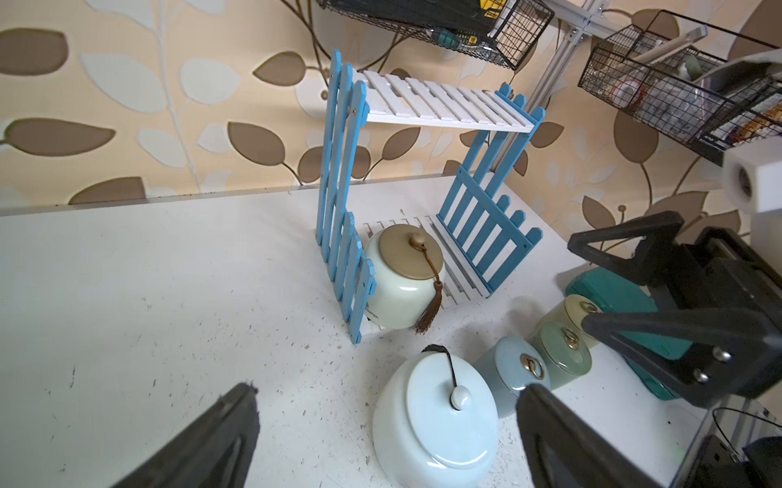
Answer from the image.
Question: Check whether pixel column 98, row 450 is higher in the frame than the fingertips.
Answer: No.

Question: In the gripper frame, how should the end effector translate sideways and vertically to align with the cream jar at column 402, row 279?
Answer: Go 16 mm to the right and 114 mm down.

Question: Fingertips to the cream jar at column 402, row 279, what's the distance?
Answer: About 263 mm from the cream jar at column 402, row 279.

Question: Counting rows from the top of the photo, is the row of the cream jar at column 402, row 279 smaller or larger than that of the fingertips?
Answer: The row number is smaller for the cream jar at column 402, row 279.

